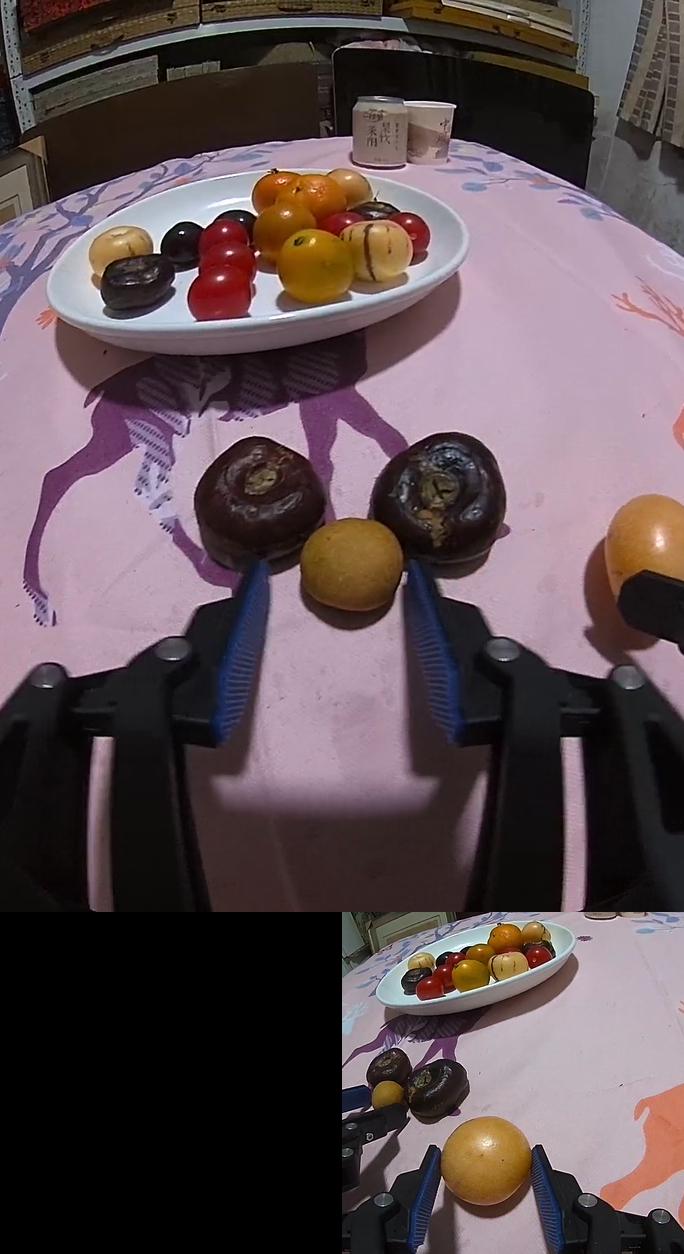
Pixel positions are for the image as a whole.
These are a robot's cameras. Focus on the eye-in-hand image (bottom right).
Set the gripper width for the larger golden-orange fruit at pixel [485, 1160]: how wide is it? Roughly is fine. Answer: 43 millimeters
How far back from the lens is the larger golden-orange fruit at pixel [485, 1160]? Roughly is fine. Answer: 106 millimeters
